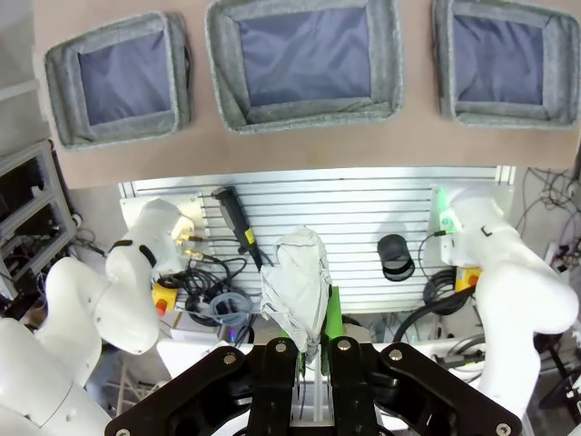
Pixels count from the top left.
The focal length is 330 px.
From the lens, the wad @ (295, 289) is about 128 millimetres away.
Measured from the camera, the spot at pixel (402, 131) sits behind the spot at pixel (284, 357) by 457 millimetres.
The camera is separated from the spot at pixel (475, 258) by 668 millimetres.
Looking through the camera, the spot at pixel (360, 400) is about 82 millimetres away.
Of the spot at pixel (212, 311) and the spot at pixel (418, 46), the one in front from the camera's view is the spot at pixel (418, 46).
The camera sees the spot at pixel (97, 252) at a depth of 1875 millimetres.
